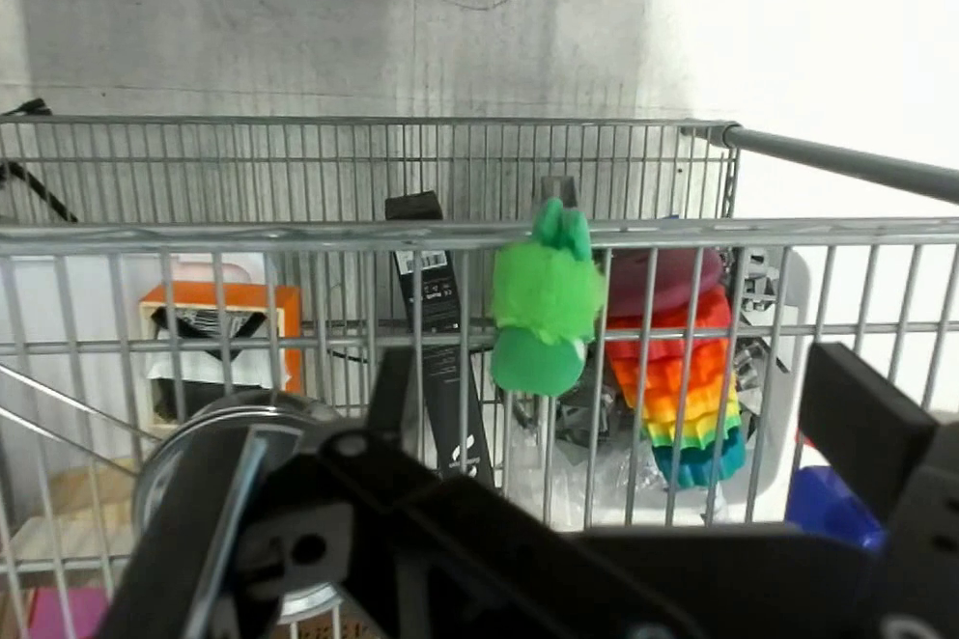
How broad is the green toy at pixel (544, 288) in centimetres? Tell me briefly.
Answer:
roughly 4.8 centimetres
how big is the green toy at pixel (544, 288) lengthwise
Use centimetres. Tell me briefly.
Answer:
Best guess, 9.2 centimetres.
